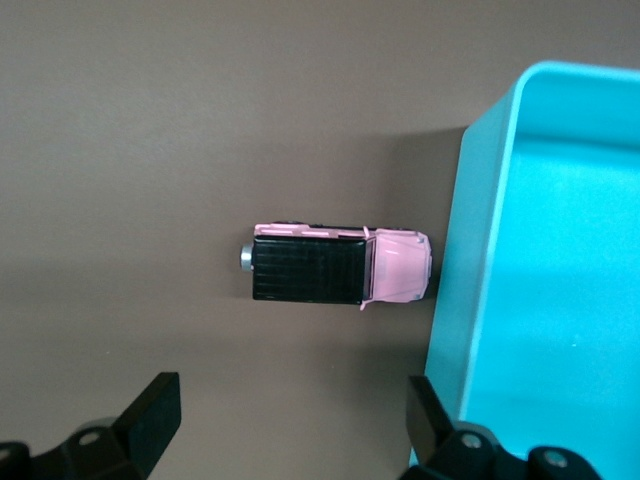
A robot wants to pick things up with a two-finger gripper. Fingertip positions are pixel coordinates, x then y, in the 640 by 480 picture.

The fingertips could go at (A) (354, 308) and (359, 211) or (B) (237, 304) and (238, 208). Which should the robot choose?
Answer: A

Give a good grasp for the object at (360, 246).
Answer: [[335, 309], [341, 214]]

